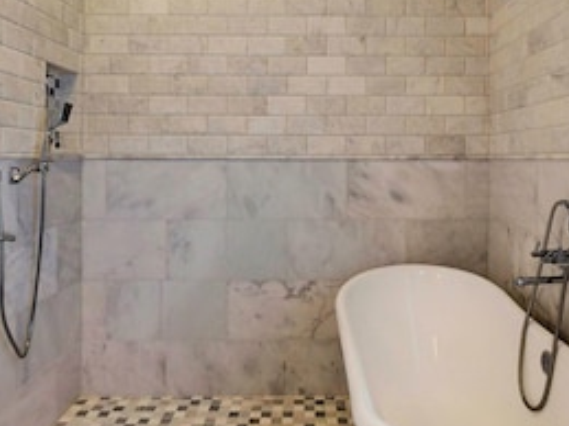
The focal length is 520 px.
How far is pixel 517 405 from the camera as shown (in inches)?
69.3

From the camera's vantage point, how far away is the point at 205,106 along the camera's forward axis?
8.35ft

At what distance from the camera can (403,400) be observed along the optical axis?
2034 mm

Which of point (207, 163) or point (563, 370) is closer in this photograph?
point (563, 370)

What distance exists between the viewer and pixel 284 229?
2584mm

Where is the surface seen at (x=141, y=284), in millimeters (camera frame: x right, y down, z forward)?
(-679, 325, 2650)

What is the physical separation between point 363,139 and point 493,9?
0.87 m

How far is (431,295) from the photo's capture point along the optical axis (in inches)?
88.9

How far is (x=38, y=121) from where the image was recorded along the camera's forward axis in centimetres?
217

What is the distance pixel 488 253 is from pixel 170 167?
1605 mm

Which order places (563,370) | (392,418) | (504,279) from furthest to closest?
(504,279)
(392,418)
(563,370)

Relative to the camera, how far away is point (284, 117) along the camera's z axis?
2.52 meters

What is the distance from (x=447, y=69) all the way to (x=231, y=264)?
55.9 inches

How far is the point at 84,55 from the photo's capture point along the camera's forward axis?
2540 millimetres

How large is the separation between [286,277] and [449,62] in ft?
4.32

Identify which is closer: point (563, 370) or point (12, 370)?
point (563, 370)

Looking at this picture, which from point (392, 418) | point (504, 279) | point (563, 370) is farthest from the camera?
point (504, 279)

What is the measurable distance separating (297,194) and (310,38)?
0.76 metres

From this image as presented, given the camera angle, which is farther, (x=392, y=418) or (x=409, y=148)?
(x=409, y=148)

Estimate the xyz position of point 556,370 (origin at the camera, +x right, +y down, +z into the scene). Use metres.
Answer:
(0.81, 0.45, 1.54)

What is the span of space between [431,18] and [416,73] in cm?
28

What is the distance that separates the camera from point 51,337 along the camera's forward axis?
238 centimetres

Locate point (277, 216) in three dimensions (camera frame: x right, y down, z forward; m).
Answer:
(-0.02, 0.00, 2.58)
